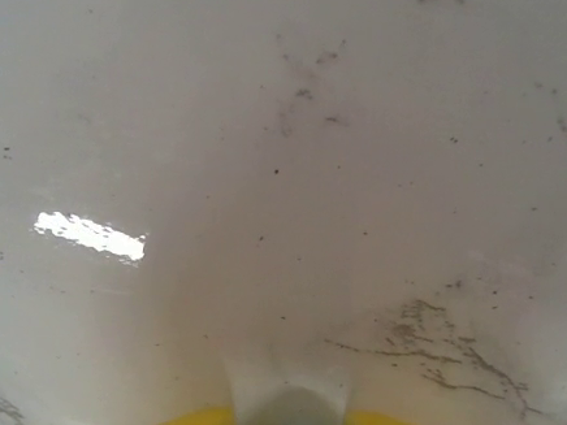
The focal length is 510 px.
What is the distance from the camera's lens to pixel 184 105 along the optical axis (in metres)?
0.070

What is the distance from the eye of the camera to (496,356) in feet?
0.270

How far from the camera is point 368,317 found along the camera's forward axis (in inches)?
3.19

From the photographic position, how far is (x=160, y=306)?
0.082 metres

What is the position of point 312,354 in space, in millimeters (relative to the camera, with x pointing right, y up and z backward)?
(5, -24, -84)

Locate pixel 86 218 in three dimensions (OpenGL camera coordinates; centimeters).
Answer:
(-3.0, -0.1, -7.8)

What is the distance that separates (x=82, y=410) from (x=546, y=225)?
3.31 inches

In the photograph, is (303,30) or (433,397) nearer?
(303,30)

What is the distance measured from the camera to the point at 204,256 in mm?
79

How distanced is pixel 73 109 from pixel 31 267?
27 millimetres

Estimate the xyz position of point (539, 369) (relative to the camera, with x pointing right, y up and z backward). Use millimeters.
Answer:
(42, -26, -83)

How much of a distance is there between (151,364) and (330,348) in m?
0.031

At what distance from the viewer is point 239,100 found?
2.74 inches

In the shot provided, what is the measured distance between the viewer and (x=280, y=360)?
85 mm

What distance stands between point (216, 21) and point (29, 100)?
28 mm

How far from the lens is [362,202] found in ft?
0.242

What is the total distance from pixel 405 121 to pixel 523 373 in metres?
0.048

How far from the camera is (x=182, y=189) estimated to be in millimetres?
75

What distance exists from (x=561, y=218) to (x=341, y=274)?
3.3cm
